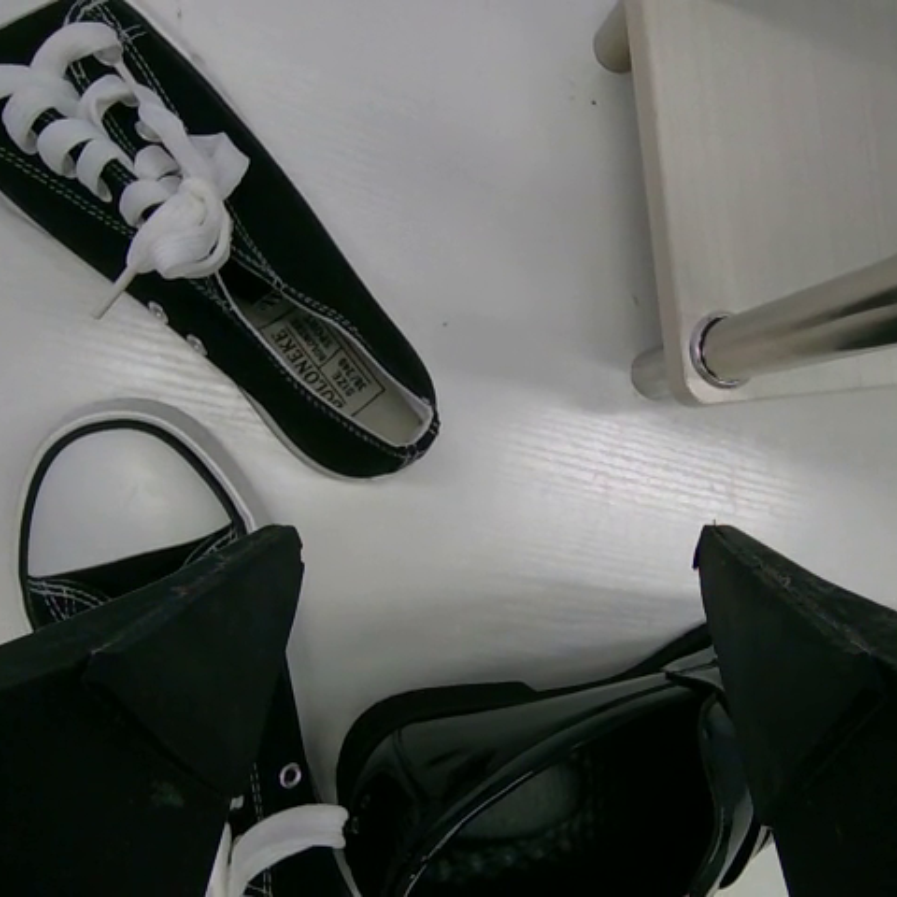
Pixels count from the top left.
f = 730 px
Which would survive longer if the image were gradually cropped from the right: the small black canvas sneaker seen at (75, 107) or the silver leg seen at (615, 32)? The small black canvas sneaker
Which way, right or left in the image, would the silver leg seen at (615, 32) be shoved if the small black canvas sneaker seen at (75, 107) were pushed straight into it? Right
